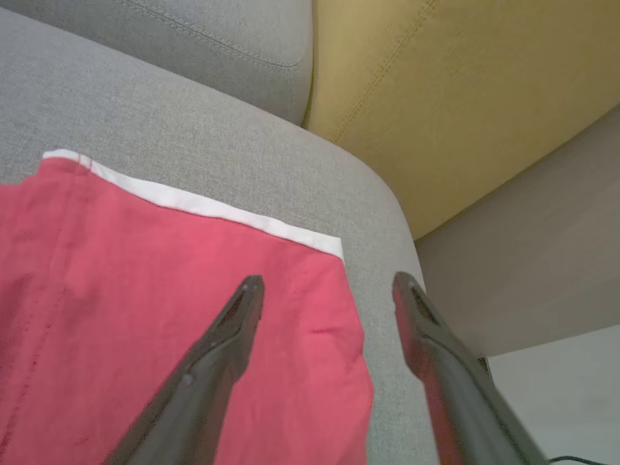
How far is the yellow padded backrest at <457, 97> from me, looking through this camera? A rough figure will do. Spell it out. thirty-seven centimetres
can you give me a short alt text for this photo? a robot gripper reaches toward a red cloth with a white edge lying on a grey padded seat.
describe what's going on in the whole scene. two dark gripper fingers point at a grey upholstered seat with a red cloth spread over it, and the cloth has a white strip along one edge. behind it there are grey and yellow cushions, and a pale surface shows off to the right.
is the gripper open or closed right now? it's open
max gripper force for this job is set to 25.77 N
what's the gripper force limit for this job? the gripper force limit is 25.77 N.
